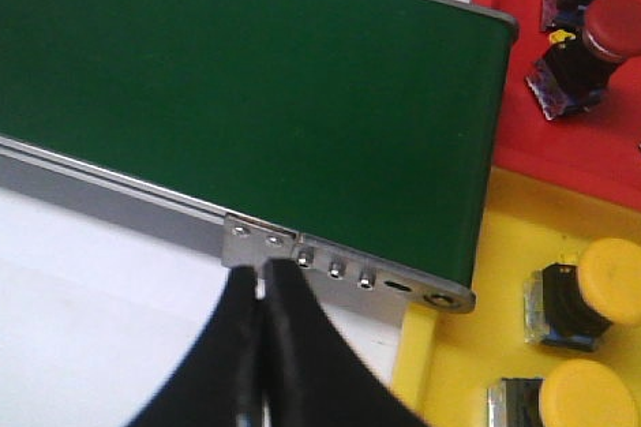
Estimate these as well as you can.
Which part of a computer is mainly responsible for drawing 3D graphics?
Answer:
The graphics processor (GPU)
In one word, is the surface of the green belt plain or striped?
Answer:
Plain
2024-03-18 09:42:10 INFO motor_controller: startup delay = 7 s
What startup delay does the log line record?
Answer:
The log line records a startup delay of 7 s.
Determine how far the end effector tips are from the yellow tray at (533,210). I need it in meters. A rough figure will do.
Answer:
0.29 m.
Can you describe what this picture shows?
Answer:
A dark gripper points towards a green conveyor belt with a metal side frame, next to red and yellow trays holding small objects with round red and yellow-orange tops.
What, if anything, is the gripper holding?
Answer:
Nothing visible
